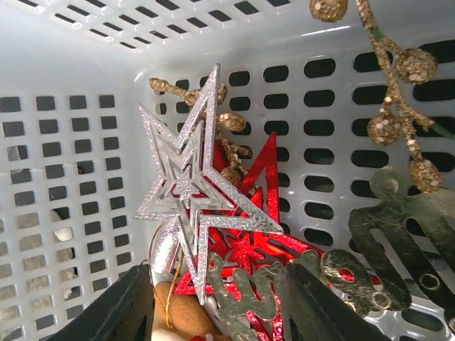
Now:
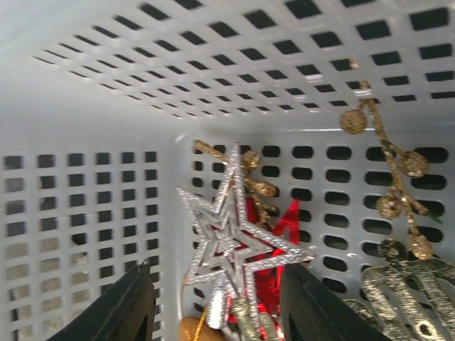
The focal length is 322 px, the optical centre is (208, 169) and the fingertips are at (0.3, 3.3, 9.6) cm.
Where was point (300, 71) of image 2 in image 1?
out of view
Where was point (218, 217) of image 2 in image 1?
[180, 154]
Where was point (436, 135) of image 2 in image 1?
[449, 22]
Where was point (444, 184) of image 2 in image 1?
out of view
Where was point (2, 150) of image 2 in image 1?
out of view
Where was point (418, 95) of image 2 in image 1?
out of view
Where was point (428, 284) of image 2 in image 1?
[433, 223]
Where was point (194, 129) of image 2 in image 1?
[152, 63]
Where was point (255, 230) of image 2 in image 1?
[218, 179]
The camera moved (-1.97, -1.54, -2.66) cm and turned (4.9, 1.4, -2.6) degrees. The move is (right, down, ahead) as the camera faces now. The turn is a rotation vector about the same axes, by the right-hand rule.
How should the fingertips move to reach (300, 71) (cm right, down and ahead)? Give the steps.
Same point in image 1: out of view, so can't triangulate
Estimated depth ≈ 9.6 cm
Right of the camera = (x - centre x) * depth / focal length = (300 - 208) * 9.6 / 322 = 2.7 cm
Down from the camera = (y - centre y) * depth / focal length = (71 - 169) * 9.6 / 322 = -2.9 cm
Offset = (right, down, depth) - fingertips = (2.7, -2.9, 9.6) - (0.3, 3.3, 9.6) = (2.4, -6.2, 0.0) cm
If I closed now, would that point be between the fingertips? no
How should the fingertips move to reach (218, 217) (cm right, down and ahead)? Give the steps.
Same point in image 1: (180, 154)
Lens distortion: small
Without the rotation = (180, 154) rotated by (-4.9, -1.4, 2.6) degrees = (172, 180)
Parallax in x = 172 - 218 = -46 px
Pixels from centre = 172 - 208 = -36 px
Depth = (focal length * move right - pixels from centre * move ahead) / parallax = (322 * (-1.97) - (-36) * (-2.66)) / (-46) = (-634.34 - 95.76) / (-46) = -730.1 / (-46) = 15.9 cm
Right of the camera = (x - centre x) * depth / focal length = (218 - 208) * 15.9 / 322 = 0.5 cm
Down from the camera = (y - centre y) * depth / focal length = (217 - 169) * 15.9 / 322 = 2.4 cm
Offset = (right, down, depth) - fingertips = (0.5, 2.4, 15.9) - (0.3, 3.3, 9.6) = (0.2, -0.9, 6.3) cm
If I closed now, would that point be between the fingertips? no
